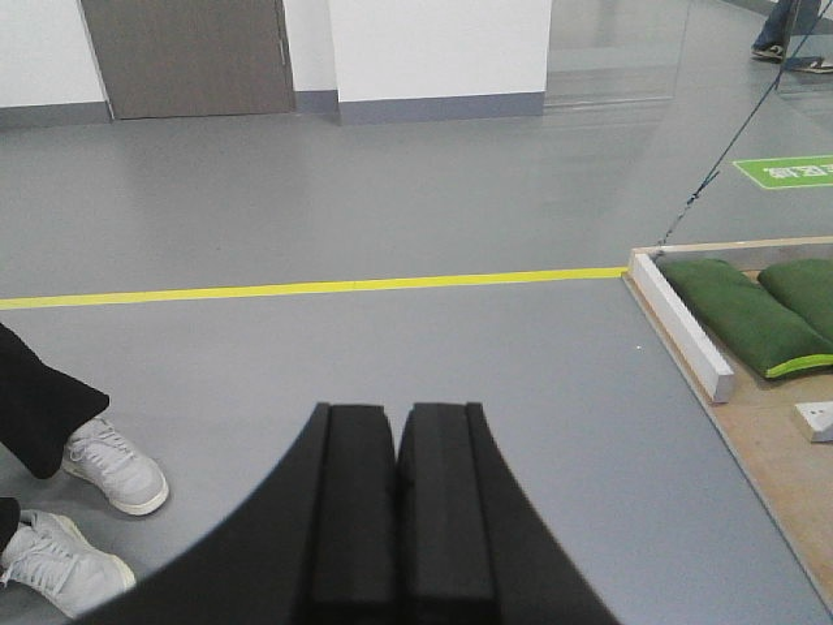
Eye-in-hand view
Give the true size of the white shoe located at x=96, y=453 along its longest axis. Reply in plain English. Somewhere around 0.208 m.
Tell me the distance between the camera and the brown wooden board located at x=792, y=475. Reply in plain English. It's roughly 1.147 m from the lens.
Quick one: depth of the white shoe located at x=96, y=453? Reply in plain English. About 1.188 m from the camera.
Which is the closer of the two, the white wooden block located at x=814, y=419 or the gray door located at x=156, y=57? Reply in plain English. The closer one is the white wooden block.
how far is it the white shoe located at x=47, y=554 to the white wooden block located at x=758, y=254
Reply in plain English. My estimate is 1.705 m.
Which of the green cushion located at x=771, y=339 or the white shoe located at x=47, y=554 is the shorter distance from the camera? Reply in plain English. The white shoe sits closer.
